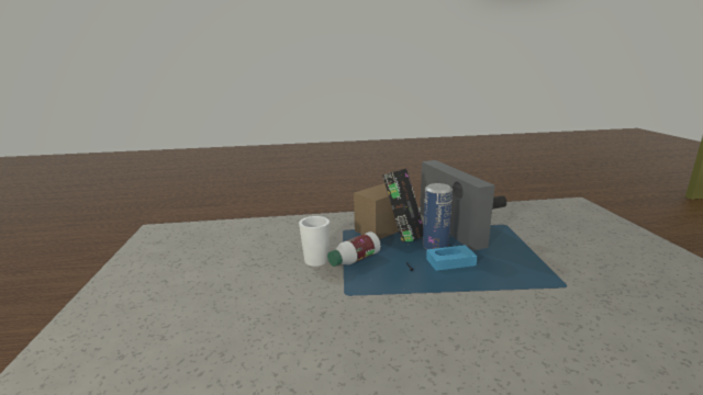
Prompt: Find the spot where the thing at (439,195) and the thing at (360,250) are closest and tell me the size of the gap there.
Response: 9.7 centimetres

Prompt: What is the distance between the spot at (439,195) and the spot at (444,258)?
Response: 12.0 centimetres

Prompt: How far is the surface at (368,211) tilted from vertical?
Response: 0°

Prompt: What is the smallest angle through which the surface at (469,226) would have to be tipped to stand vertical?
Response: 1°

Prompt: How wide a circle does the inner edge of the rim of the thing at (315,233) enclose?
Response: 4.9 centimetres

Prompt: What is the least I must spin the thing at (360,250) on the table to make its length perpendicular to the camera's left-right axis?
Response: 50°

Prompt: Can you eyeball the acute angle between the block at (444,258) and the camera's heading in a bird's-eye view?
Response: 79°

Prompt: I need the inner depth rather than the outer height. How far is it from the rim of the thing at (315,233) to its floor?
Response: 7.5 centimetres

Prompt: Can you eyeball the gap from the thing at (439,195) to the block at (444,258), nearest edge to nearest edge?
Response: 1.6 centimetres

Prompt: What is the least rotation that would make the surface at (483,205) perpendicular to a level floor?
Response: 0°

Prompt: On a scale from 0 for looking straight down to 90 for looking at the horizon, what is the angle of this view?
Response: 70°

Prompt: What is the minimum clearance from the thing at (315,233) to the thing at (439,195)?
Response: 19.6 centimetres

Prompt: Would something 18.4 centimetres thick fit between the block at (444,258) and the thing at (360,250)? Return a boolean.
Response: False

